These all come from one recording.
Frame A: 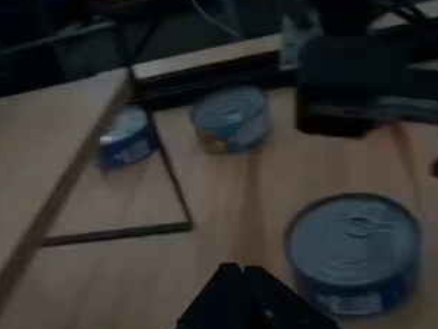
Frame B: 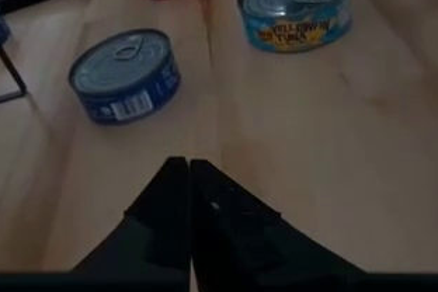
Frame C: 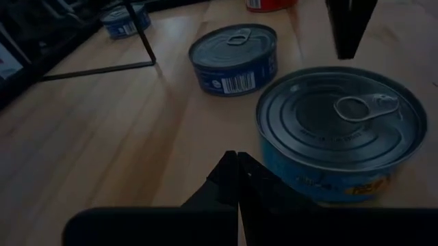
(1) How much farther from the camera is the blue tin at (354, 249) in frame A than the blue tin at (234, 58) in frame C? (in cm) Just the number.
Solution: 10.0
